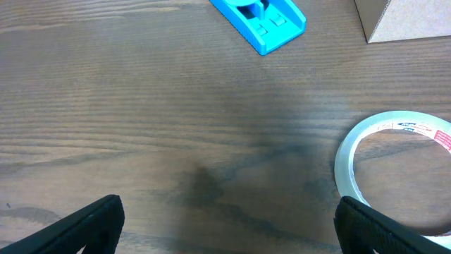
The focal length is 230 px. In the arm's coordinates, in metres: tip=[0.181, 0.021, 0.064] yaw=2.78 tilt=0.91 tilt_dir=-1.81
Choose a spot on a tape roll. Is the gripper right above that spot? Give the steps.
Tape roll: pixel (416, 122)
Going straight down, the gripper lands at: (242, 219)
Gap right in the picture ≈ 0.127 m
Gap up in the picture ≈ 0.063 m
Picture right, in the arm's axes = (cos(yaw), sin(yaw)) = (cos(2.78), sin(2.78)) = (-0.935, 0.354)
Picture up, in the arm's axes = (-sin(yaw), cos(yaw)) = (-0.354, -0.935)
Move = gap right * picture right + gap up * picture up = 0.127 * (-0.935, 0.354) + 0.063 * (-0.354, -0.935) = (-0.141, -0.014) m
Target = tip + move = (0.181, 0.021) + (-0.141, -0.014) = (0.040, 0.007) m
Distance to move = sqrt((-0.141)^2 + (-0.014)^2) = 0.142 m
Lined up (within 0.02 m)? 0.142 >= 0.02, so no
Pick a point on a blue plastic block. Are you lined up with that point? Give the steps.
Blue plastic block: pixel (270, 20)
Going straight down, the gripper lands at: (242, 219)
Gap right in the picture ≈ 0.032 m
Gap up in the picture ≈ 0.183 m
Picture right, in the arm's axes = (cos(yaw), sin(yaw)) = (cos(2.78), sin(2.78)) = (-0.935, 0.354)
Picture up, in the arm's axes = (-sin(yaw), cos(yaw)) = (-0.354, -0.935)
Move = gap right * picture right + gap up * picture up = 0.032 * (-0.935, 0.354) + 0.183 * (-0.354, -0.935) = (-0.095, -0.160) m
Target = tip + move = (0.181, 0.021) + (-0.095, -0.160) = (0.086, -0.139) m
Distance to move = sqrt((-0.095)^2 + (-0.160)^2) = 0.186 m
Lined up (within 0.02 m)? 0.186 >= 0.02, so no
